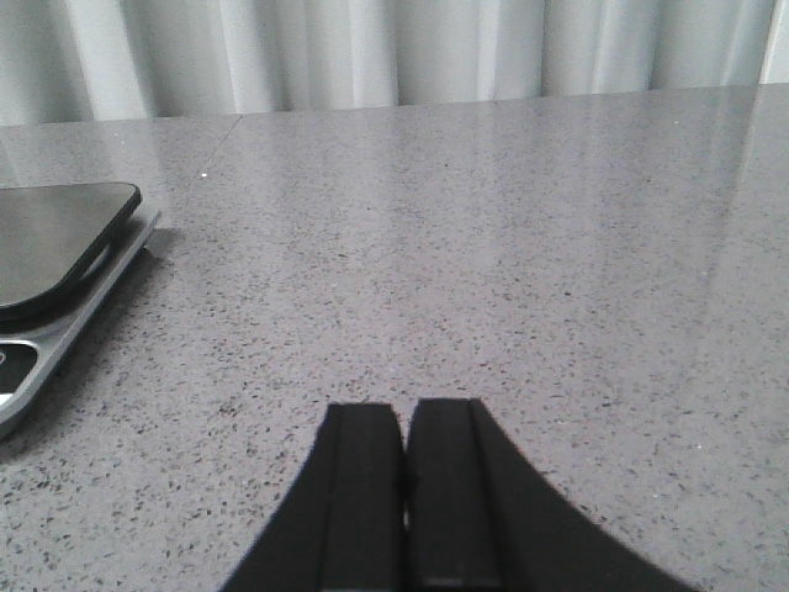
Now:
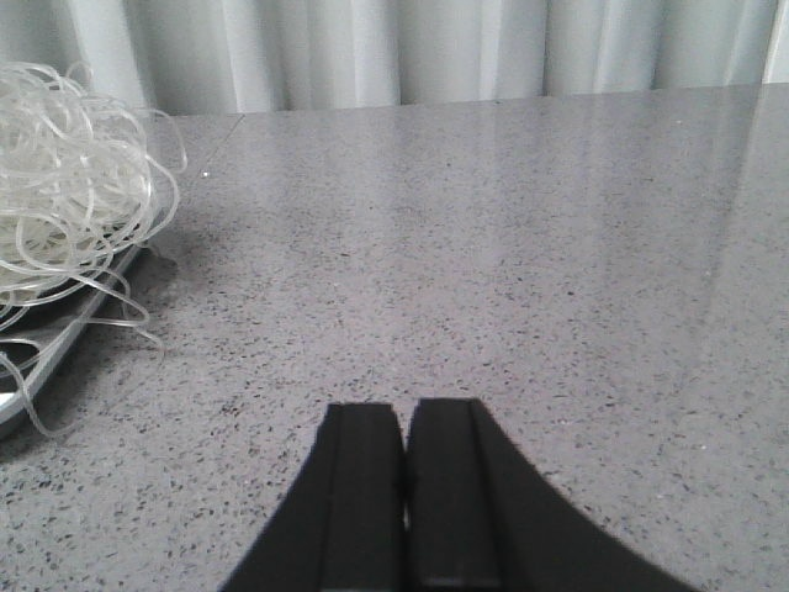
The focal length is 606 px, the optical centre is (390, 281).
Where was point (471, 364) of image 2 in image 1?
[468, 364]
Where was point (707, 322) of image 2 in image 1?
[703, 322]
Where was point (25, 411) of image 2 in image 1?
[24, 411]
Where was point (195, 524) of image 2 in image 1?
[193, 524]
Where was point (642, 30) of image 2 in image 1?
[640, 31]
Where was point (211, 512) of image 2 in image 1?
[209, 512]
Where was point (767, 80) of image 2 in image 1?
[764, 81]
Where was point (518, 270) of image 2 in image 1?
[515, 271]
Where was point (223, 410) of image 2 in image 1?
[221, 410]
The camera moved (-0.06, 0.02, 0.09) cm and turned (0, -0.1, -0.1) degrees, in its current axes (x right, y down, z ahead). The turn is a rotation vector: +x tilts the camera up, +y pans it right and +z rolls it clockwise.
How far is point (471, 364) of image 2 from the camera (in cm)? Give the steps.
In image 1: (468, 364)
Lens distortion: small
Corrected for the turn = (468, 364) rotated by (0, 0.1, 0.1) degrees = (469, 364)
Disparity in x = 469 − 471 = -2 px, too small to triangulate
Estimated depth ≈ 25.6 cm
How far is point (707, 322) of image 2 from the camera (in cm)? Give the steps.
In image 1: (703, 322)
Lens distortion: small
Corrected for the turn = (703, 322) rotated by (0, 0.1, 0.1) degrees = (704, 323)
Disparity in x = 704 − 707 = -3 px, too small to triangulate
Estimated depth ≈ 27.6 cm
